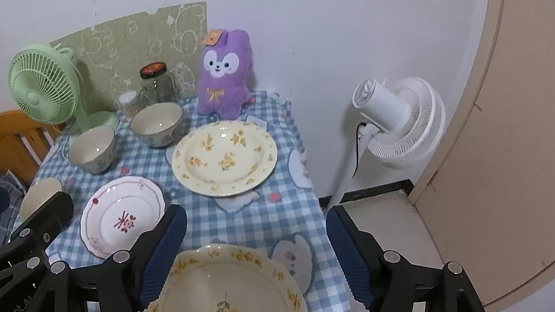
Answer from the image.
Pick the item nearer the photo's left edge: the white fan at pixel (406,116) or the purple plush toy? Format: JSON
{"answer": "the purple plush toy"}
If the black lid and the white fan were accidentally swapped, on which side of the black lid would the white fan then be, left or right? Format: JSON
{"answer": "left"}
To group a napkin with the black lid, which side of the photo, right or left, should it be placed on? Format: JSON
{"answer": "left"}
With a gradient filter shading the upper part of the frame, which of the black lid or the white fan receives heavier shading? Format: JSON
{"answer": "the black lid"}
